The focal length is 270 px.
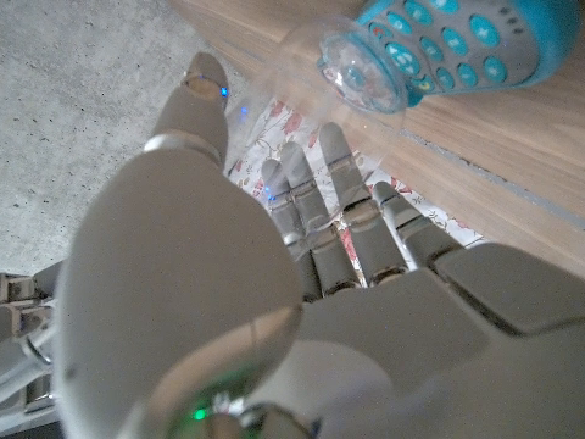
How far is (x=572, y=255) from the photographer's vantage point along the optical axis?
249 millimetres

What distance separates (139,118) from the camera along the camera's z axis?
733 millimetres

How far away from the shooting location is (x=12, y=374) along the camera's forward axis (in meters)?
0.153

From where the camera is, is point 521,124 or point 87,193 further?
point 87,193

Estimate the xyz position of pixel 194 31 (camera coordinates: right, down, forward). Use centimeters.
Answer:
(-24.9, -43.8, 69.9)

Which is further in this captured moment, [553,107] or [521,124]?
[521,124]

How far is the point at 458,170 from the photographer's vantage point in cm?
26.5

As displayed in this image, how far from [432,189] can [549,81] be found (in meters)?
0.317

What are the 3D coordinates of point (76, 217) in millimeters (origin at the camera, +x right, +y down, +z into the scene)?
(-619, -4, 773)

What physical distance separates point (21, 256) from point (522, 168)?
106.8 cm

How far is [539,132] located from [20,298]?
12.81 inches

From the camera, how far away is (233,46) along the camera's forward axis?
53.2 centimetres

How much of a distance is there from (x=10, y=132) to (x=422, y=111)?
0.823 m

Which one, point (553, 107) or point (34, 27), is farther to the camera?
point (34, 27)

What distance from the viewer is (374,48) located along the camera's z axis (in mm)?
114

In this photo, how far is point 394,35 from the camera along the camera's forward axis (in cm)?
11.5

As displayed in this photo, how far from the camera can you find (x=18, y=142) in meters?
0.614

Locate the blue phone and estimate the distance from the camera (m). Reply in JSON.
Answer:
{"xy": [480, 44], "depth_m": 0.090}
